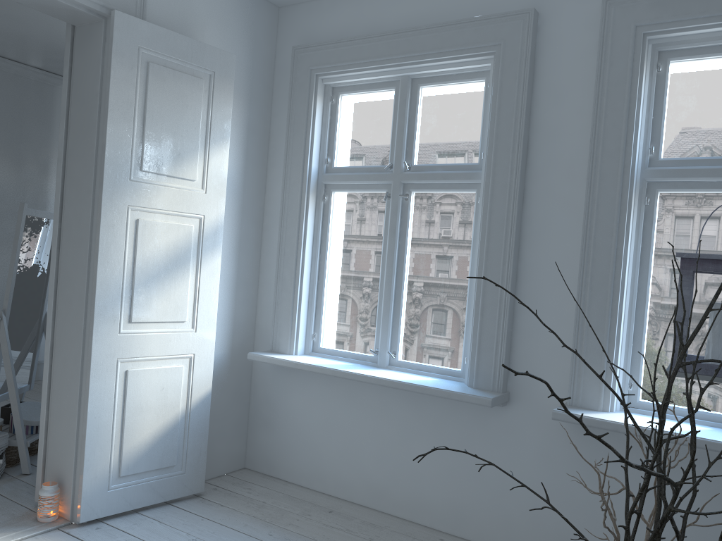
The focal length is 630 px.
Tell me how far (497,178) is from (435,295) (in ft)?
2.27

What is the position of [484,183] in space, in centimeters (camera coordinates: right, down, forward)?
(59, -47, 300)

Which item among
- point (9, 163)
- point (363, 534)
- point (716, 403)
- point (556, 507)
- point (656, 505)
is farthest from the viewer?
point (9, 163)

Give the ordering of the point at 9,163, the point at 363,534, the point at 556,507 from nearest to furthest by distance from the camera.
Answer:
the point at 556,507 → the point at 363,534 → the point at 9,163

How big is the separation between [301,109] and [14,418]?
2.34m

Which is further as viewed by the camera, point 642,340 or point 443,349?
point 443,349

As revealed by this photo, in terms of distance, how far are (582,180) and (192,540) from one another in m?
2.38

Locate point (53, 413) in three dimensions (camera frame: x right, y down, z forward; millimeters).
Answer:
(-1462, 625, 2977)

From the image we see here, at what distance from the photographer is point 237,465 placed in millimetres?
3792

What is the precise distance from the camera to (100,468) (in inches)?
114

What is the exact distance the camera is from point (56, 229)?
3004 mm

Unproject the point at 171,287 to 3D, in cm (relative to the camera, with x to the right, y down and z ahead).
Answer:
(-94, 3, 310)

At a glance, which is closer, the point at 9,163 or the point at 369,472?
the point at 369,472

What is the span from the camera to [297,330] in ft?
11.8

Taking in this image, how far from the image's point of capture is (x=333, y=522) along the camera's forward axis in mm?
3128

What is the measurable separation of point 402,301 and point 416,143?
849 mm

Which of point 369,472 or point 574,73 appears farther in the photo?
point 369,472

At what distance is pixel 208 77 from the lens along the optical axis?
3.18m

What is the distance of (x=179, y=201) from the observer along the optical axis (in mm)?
3103

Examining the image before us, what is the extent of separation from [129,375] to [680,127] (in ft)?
8.91

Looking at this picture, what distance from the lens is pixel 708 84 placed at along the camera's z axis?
2606 millimetres

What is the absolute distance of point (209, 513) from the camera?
10.2 feet

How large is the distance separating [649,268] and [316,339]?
5.98ft
